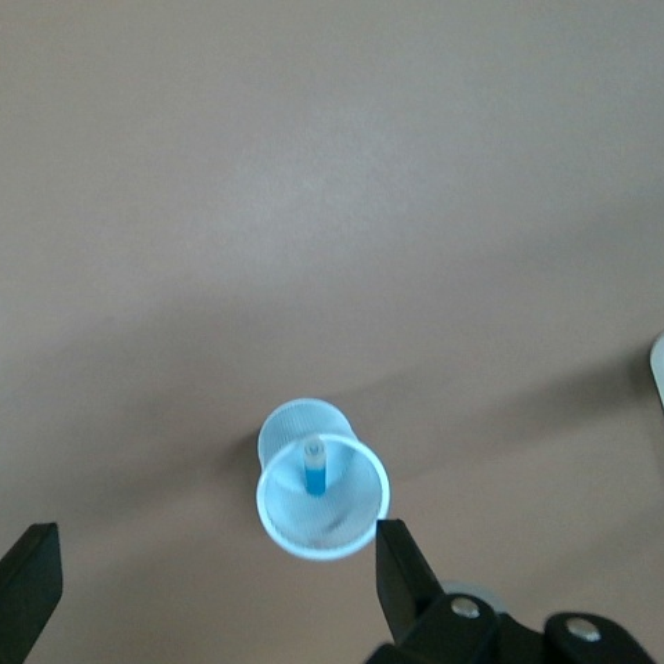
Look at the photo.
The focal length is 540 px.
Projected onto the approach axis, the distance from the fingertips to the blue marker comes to 270 millimeters.
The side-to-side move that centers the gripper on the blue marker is 65 millimeters right.
